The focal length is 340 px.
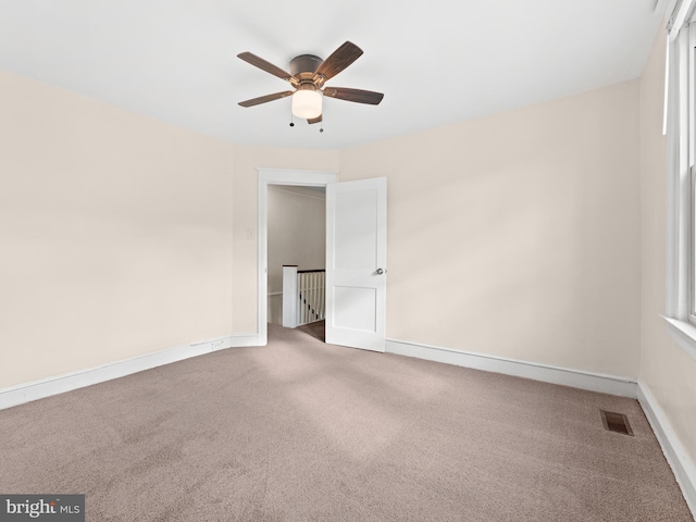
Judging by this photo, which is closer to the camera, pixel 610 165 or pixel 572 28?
pixel 572 28

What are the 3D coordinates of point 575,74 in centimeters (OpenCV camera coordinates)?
(173, -142, 258)

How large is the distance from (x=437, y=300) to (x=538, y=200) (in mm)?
1355

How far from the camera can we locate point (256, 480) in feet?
5.43

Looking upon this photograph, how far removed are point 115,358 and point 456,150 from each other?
153 inches

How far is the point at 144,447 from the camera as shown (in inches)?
76.6

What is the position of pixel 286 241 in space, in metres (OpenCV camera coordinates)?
(-1.28, -0.40, 7.06)

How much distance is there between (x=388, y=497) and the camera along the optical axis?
5.04 ft

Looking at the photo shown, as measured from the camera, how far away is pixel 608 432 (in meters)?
2.12

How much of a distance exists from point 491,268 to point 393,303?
116 cm

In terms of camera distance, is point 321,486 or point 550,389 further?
point 550,389

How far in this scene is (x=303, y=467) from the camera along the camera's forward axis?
1.76 m

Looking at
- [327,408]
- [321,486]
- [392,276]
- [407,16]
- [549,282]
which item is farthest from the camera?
[392,276]

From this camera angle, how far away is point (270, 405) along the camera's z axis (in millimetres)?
2527

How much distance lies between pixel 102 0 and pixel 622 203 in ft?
12.3

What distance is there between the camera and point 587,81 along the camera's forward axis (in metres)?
2.67

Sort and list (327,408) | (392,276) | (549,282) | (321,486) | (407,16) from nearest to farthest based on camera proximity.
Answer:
(321,486), (407,16), (327,408), (549,282), (392,276)

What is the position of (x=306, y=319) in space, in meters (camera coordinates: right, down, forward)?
(-0.74, 1.02, 5.97)

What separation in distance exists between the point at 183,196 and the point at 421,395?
3147 millimetres

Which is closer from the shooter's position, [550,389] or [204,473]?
[204,473]

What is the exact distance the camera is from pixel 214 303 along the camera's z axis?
13.3 ft

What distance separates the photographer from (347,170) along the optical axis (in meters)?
4.36

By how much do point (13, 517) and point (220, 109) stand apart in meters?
3.09
